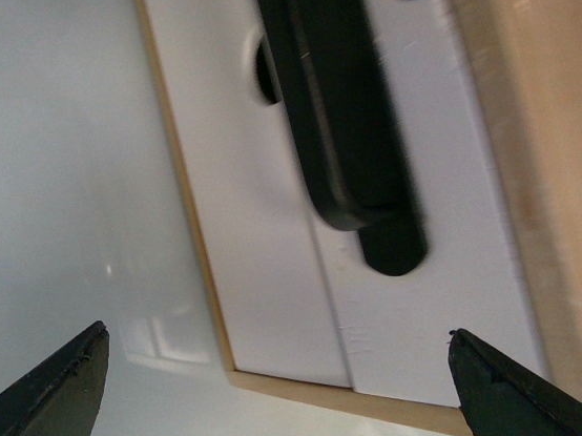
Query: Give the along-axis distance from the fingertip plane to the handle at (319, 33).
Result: around 8.3 centimeters
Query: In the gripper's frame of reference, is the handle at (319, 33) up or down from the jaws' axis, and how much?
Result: 6.2 centimeters up
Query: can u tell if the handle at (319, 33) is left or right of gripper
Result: right
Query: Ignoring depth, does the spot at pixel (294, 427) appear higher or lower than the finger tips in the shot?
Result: lower
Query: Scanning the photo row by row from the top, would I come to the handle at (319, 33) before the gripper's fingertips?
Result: yes
